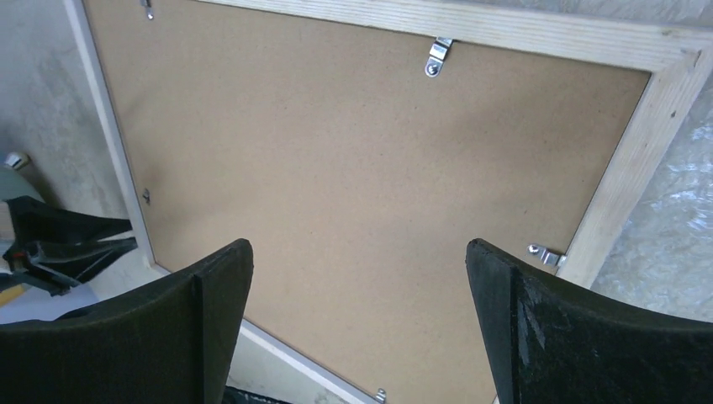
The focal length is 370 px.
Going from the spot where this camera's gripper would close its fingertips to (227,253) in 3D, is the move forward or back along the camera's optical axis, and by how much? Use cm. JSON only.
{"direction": "back", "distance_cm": 2.8}

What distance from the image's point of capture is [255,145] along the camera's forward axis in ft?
0.94

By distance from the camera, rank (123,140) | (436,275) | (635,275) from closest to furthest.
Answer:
1. (635,275)
2. (436,275)
3. (123,140)

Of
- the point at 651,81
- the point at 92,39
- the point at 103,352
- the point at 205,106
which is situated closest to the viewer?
the point at 103,352

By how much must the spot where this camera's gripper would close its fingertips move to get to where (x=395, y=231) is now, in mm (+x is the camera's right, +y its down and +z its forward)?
(24, 0, 102)

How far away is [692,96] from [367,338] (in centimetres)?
26.5

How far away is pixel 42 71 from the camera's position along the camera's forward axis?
41.6cm

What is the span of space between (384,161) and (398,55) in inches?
2.50

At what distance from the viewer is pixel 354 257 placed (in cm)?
28.3

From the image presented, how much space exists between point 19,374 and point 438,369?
0.28m

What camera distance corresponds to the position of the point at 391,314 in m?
0.29

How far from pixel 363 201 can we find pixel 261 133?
9.7 cm

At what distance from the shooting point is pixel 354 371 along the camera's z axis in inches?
13.71

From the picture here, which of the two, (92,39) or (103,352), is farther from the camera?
(92,39)

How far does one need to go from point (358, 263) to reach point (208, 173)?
0.17m

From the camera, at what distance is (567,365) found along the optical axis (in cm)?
7.6

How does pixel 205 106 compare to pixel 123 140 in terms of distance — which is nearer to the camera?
pixel 205 106

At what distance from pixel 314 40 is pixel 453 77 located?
3.54 inches

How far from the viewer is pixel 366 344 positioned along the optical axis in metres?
0.32

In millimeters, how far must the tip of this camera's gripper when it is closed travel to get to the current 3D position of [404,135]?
93

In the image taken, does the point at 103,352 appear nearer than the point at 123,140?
Yes

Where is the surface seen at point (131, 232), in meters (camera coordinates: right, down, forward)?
(-0.306, 0.032, 0.478)

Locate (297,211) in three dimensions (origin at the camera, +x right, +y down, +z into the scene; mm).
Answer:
(-53, 3, 295)

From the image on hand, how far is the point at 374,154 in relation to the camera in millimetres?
234

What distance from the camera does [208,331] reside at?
10.5cm

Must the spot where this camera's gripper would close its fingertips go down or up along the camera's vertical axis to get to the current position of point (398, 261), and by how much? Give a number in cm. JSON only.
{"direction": "down", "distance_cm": 2.3}

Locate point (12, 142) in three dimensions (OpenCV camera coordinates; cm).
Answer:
(-55.5, -10.4, 57.0)
